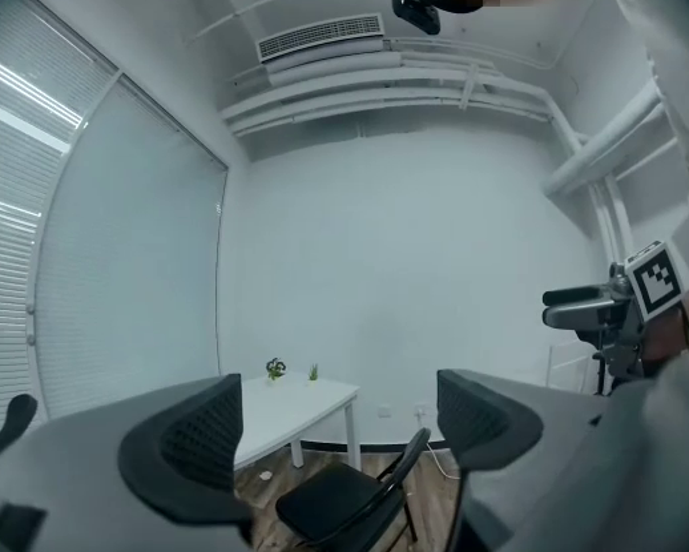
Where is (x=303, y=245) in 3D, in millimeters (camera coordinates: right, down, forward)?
(-327, -248, 1582)

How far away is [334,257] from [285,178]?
36.24 inches

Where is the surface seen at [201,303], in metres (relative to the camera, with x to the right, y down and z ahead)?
(-0.976, 0.189, 1.187)

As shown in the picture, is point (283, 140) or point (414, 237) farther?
point (283, 140)

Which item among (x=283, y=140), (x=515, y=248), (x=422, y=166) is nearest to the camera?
(x=515, y=248)

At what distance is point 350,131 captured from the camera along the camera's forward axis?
169.7 centimetres

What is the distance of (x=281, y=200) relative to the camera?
1.69 meters

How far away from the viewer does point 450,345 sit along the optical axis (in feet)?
4.23

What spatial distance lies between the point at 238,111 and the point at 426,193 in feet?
5.69

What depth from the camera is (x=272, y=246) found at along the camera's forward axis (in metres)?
1.63

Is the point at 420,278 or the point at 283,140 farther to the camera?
the point at 283,140

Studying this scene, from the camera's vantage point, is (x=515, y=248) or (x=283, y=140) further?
(x=283, y=140)

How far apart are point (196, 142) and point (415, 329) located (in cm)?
212.4

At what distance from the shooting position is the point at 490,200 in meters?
1.38

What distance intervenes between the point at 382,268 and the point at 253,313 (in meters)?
1.11

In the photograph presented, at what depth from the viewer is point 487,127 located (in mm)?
1476

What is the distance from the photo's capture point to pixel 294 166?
172.7 cm

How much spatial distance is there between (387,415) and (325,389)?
707mm

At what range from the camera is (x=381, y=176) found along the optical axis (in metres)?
1.56

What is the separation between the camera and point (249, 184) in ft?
5.87

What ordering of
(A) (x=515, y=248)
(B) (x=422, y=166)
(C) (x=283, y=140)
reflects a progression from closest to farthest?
(A) (x=515, y=248), (B) (x=422, y=166), (C) (x=283, y=140)

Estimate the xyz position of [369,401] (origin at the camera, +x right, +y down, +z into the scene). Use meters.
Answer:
(0.183, 0.921, 1.320)

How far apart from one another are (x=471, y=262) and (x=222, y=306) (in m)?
1.90
